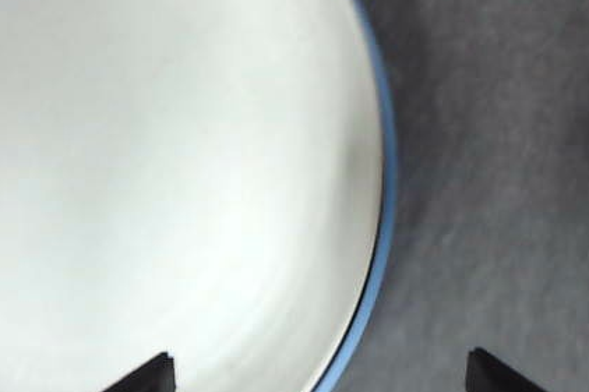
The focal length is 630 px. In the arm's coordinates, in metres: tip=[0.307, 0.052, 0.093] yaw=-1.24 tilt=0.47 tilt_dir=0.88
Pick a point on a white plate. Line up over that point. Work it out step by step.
White plate: pixel (99, 168)
Going straight down, the gripper lands at: (380, 324)
Gap right in the image: about -0.089 m
Gap up in the image: about 0.048 m
Image right, in the arm's axes = (cos(yaw), sin(yaw)) = (cos(-1.24), sin(-1.24)) = (0.325, -0.946)
Image up, in the arm's axes = (-sin(yaw), cos(yaw)) = (0.946, 0.325)
Move = gap right * image right + gap up * image up = -0.089 * (0.325, -0.946) + 0.048 * (0.946, 0.325) = (0.016, 0.100) m
Goal = tip + move = (0.307, 0.052) + (0.016, 0.100) = (0.323, 0.152) m
Length of the move = sqrt(0.016^2 + 0.100^2) = 0.101 m
Already lined up (within 0.02 m)? 0.101 >= 0.02, so no
